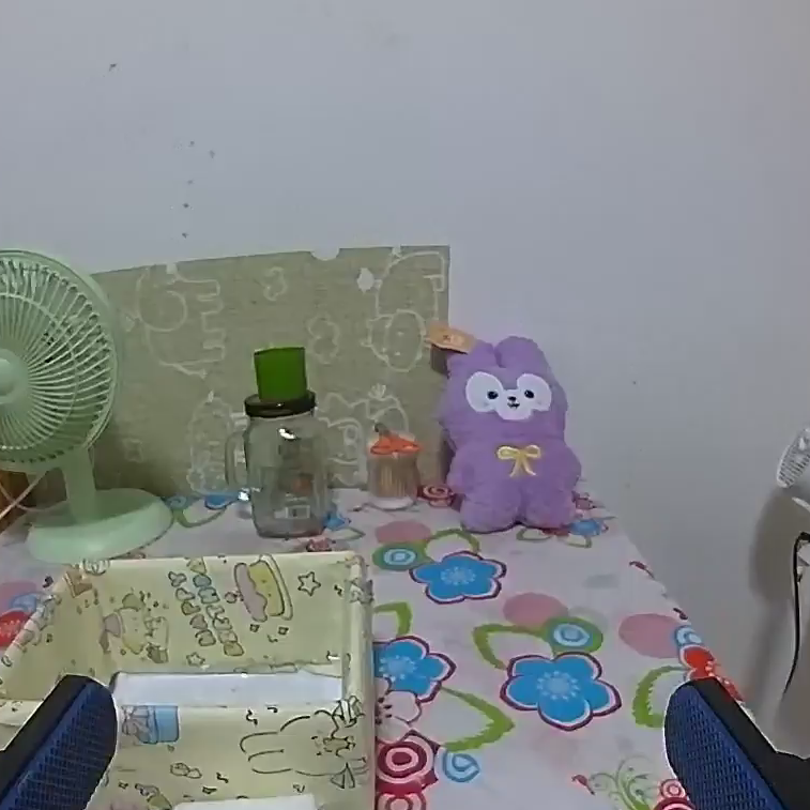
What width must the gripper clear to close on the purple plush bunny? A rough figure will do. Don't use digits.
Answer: twelve centimetres
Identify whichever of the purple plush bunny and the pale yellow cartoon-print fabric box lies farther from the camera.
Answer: the purple plush bunny
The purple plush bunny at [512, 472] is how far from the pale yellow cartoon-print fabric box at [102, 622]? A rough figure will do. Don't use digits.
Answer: forty centimetres
